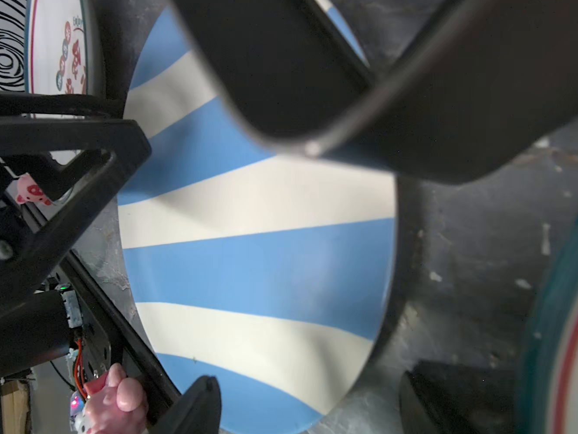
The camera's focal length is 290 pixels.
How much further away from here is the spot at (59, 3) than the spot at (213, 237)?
It's 5.1 inches farther away.

